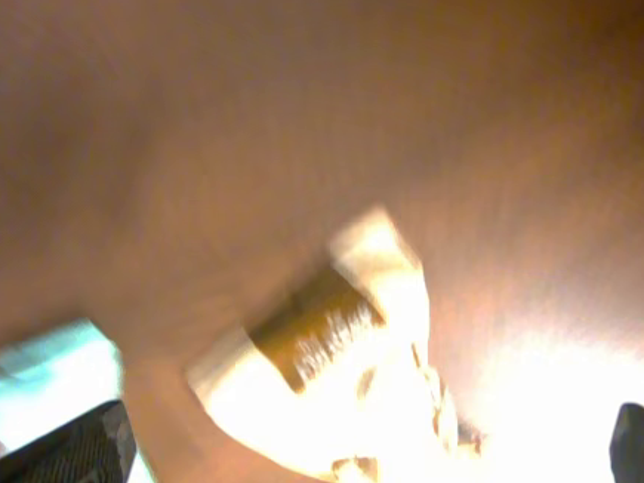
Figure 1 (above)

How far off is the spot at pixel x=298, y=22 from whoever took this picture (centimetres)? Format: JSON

{"answer_cm": 31.3}

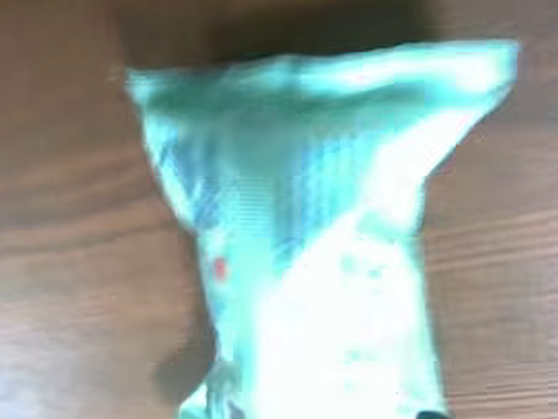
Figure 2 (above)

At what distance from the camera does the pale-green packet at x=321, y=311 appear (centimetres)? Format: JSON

{"answer_cm": 14.3}

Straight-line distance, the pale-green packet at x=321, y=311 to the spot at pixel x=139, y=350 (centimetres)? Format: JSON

{"answer_cm": 8.5}

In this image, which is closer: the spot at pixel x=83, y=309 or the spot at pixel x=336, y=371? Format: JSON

{"answer": "spot at pixel x=336, y=371"}

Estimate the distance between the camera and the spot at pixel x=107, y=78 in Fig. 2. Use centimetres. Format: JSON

{"answer_cm": 17.0}

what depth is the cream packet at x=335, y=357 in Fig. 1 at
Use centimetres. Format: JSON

{"answer_cm": 27.5}

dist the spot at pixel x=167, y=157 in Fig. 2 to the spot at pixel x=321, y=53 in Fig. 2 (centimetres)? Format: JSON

{"answer_cm": 4.6}

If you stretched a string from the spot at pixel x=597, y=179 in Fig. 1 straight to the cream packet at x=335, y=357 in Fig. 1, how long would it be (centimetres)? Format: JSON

{"answer_cm": 21.4}

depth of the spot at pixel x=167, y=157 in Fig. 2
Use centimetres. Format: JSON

{"answer_cm": 14.5}

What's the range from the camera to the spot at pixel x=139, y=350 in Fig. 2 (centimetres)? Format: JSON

{"answer_cm": 20.2}

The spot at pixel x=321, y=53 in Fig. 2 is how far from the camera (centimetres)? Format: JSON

{"answer_cm": 15.7}

